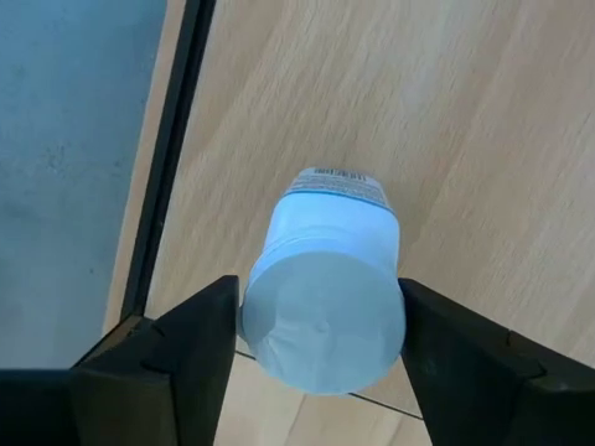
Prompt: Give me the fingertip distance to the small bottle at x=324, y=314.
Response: 0.025 m

